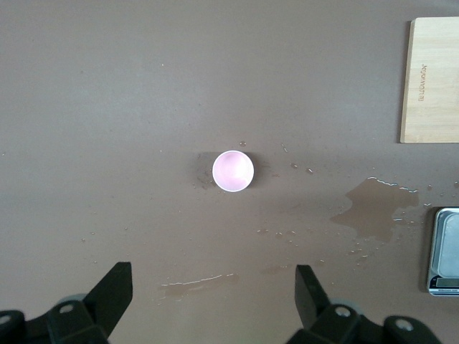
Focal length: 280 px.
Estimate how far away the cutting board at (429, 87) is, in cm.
54.4
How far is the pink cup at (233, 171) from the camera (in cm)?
56.0
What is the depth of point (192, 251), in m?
0.632
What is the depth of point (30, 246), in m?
0.634
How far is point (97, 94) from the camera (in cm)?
57.5
